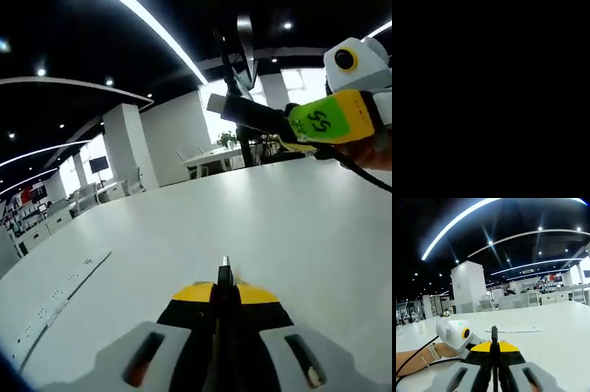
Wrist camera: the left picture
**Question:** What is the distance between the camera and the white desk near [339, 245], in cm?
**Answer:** Approximately 11.0 centimetres.

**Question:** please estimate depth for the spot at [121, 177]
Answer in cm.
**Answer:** Its depth is about 405.5 centimetres.

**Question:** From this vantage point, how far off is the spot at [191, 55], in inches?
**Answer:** Close to 101.9 inches.

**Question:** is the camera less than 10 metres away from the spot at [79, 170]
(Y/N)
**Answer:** Y

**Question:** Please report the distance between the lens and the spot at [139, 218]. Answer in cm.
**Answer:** 38.2 centimetres, roughly.

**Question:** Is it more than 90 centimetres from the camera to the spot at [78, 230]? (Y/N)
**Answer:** N

